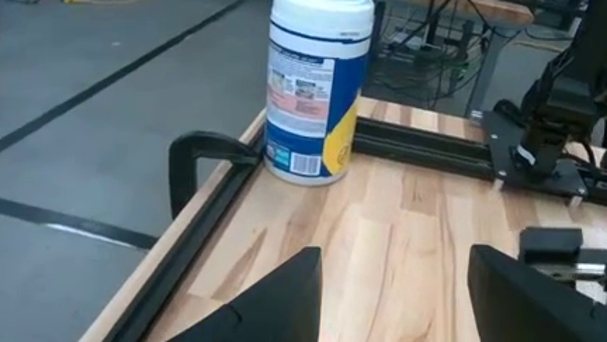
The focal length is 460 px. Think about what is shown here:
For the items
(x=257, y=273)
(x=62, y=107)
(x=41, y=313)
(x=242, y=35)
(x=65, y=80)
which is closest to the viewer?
(x=257, y=273)

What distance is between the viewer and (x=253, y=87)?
111.71 inches

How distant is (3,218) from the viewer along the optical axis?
172.1 centimetres

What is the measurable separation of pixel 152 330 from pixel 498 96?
289.7cm

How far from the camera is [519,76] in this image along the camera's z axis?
10.439 feet

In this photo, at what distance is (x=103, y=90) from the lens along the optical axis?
2617 millimetres

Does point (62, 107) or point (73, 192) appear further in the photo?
point (62, 107)

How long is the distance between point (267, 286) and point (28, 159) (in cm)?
225.4

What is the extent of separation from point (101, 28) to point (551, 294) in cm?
376.2

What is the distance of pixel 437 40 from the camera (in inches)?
122.14

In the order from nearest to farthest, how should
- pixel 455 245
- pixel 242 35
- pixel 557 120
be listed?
pixel 455 245
pixel 557 120
pixel 242 35

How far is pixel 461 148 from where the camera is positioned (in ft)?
2.093

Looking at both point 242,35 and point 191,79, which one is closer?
point 191,79

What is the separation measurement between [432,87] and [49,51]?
2.329 m

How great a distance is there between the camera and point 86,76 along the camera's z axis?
274.7 centimetres

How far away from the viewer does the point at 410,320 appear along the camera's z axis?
0.396m

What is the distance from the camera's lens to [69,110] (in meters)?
2.407

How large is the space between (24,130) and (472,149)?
2.184 meters

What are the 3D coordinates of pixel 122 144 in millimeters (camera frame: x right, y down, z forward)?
(-813, -120, 2193)

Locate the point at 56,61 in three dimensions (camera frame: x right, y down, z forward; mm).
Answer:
(-1437, -643, 2882)

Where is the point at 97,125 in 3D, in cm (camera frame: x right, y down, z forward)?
(-97.4, -21.3, 231.6)

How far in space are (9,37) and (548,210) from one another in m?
3.443
